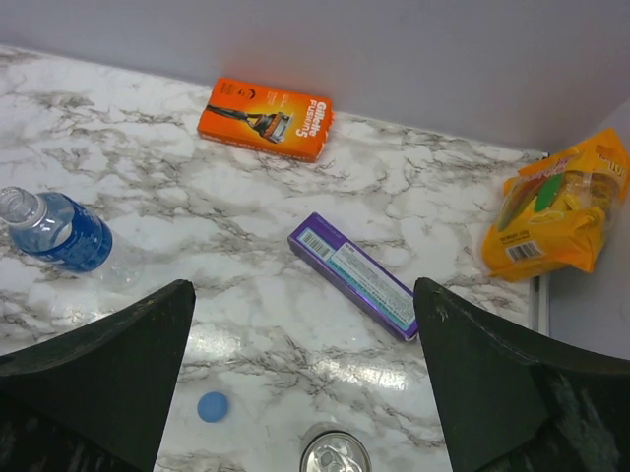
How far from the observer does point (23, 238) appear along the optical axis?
322 mm

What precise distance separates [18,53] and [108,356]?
75.4 cm

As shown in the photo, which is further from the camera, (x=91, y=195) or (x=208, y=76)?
(x=208, y=76)

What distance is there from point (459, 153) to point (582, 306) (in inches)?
10.29

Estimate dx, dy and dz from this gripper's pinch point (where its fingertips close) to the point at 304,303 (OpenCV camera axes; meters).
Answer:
(-0.010, 0.063, 0.339)

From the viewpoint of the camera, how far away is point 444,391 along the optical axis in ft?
0.374

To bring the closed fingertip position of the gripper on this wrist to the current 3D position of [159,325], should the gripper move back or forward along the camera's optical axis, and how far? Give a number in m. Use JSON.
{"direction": "back", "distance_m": 0.031}

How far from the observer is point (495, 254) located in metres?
0.481

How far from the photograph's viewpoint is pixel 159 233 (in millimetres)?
514

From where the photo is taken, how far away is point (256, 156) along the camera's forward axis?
0.561 metres

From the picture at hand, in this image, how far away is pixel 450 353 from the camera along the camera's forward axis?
0.108 metres

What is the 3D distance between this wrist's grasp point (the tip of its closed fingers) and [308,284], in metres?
0.350

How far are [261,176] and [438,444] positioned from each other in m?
0.406

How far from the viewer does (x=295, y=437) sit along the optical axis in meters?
0.433

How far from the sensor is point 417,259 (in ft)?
1.687

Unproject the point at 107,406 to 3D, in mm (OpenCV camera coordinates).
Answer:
(-49, 40, 90)

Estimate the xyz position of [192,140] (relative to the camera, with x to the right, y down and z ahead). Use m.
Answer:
(-0.185, -0.145, 0.568)

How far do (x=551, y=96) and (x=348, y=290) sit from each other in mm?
350

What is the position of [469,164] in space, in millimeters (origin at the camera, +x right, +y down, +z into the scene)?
(224, -109, 570)

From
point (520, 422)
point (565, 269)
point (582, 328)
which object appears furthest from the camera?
point (565, 269)

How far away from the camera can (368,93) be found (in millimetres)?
549

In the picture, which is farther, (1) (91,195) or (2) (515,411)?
(1) (91,195)

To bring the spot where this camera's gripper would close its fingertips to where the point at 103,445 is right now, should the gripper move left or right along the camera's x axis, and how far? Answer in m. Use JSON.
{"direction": "left", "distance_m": 0.043}

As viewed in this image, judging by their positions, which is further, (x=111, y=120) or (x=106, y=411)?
(x=111, y=120)

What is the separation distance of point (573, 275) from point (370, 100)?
0.358m

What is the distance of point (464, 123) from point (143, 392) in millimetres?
564

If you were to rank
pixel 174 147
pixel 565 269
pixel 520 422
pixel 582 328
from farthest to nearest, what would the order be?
pixel 174 147 > pixel 565 269 > pixel 582 328 > pixel 520 422
